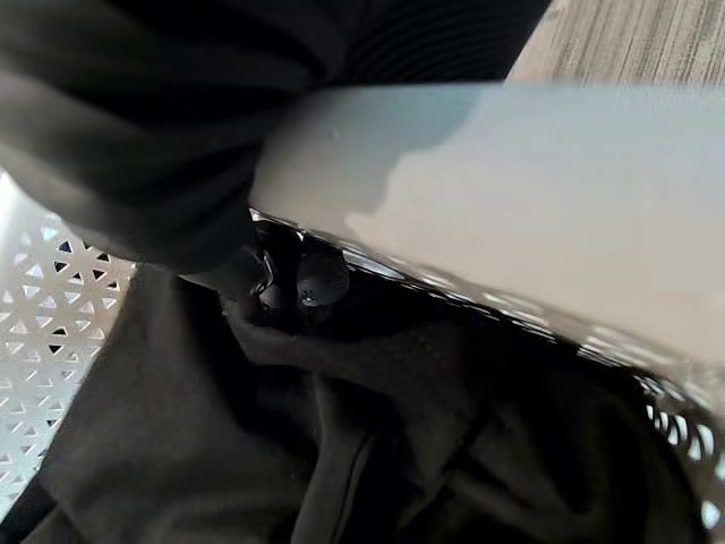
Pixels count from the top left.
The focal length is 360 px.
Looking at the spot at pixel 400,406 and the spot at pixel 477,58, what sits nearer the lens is the spot at pixel 477,58.
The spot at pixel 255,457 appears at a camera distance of 11.5 cm.
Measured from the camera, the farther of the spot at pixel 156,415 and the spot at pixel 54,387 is the spot at pixel 54,387.
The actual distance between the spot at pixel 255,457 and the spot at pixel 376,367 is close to 4.8 cm.
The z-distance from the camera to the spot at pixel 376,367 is 11.3 cm.
